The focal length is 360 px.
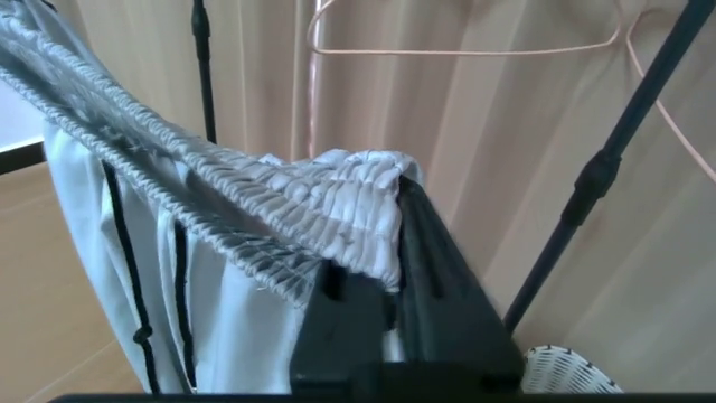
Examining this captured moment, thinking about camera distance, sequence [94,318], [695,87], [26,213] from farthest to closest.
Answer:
[26,213]
[94,318]
[695,87]

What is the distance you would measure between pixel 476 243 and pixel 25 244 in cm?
141.7

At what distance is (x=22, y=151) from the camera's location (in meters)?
1.60

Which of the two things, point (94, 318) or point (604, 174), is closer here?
point (604, 174)

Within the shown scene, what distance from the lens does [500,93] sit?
0.60 meters

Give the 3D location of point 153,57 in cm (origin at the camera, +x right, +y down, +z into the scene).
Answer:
(-53.5, -38.6, 96.0)

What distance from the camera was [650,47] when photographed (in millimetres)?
473

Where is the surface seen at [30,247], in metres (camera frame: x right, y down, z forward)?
(-1.070, 0.149, 1.188)

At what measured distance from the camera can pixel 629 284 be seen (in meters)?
0.65

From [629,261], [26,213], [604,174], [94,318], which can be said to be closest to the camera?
[604,174]

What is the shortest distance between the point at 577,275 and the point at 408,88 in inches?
18.81

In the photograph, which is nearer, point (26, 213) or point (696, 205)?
point (696, 205)

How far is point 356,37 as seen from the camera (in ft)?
2.16

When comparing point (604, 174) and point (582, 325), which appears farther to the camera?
point (582, 325)

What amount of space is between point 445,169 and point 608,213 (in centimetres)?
28.3

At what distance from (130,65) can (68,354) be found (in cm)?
81.5

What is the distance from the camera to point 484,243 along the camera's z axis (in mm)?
764

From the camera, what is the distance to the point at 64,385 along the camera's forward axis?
2.897ft

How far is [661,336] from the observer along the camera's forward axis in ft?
2.19

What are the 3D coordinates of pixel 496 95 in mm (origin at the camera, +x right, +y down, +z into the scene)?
(235, -178, 603)

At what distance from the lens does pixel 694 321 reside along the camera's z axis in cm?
62.3

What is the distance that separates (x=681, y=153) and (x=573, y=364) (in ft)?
1.22

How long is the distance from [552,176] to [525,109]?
12.7 cm
